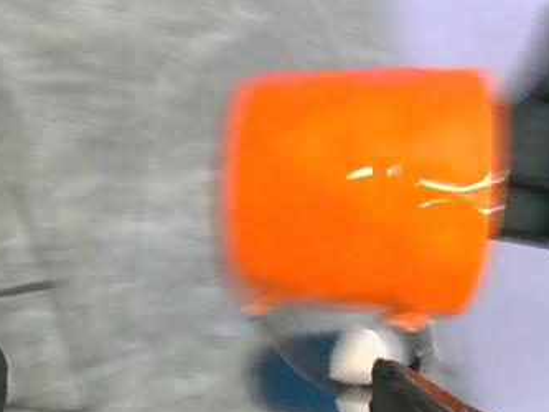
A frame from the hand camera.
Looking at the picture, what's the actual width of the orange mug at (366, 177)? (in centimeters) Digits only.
8.8
